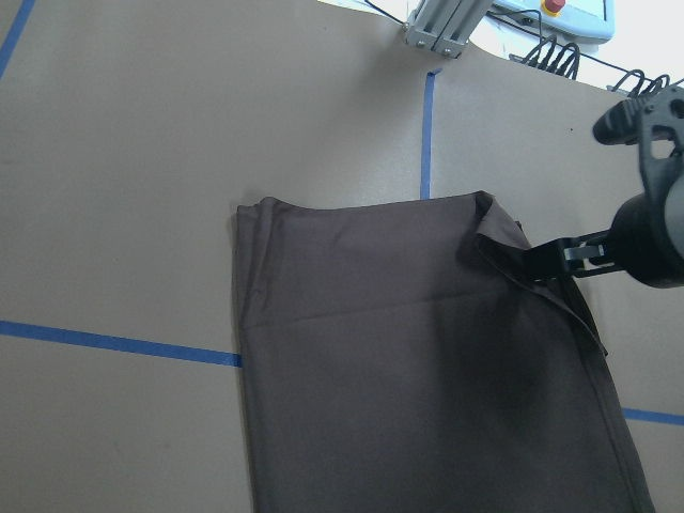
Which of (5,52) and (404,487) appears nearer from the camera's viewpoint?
(404,487)

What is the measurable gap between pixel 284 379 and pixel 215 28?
357mm

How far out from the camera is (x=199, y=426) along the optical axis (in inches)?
14.74

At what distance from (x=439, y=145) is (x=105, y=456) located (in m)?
0.419

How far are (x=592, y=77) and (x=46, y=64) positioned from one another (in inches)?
27.24

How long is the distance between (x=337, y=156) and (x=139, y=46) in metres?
0.215

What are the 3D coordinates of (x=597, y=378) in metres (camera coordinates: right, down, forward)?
(0.244, 0.114, 0.475)

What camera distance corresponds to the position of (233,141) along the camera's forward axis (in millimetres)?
466

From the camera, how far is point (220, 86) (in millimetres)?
483

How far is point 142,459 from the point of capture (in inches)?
14.05

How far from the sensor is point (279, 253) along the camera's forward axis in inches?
17.15

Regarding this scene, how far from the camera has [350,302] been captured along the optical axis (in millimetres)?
439

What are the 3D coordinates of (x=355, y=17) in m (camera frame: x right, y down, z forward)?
(0.015, -0.273, 0.562)

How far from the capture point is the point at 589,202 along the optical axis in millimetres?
565

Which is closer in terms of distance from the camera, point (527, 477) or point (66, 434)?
point (66, 434)

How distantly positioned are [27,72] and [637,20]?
2.916 feet

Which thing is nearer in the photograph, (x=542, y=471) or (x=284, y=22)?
(x=542, y=471)

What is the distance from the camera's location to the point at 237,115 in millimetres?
476

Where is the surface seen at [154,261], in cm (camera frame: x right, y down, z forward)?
(-15.4, 0.2, 40.8)

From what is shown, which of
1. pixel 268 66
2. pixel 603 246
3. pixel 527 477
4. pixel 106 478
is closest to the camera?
pixel 106 478

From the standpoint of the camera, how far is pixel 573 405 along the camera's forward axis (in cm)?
45.9

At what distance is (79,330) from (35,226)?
0.093 m

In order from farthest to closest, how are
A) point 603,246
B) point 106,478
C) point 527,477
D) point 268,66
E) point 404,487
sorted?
1. point 268,66
2. point 527,477
3. point 404,487
4. point 603,246
5. point 106,478
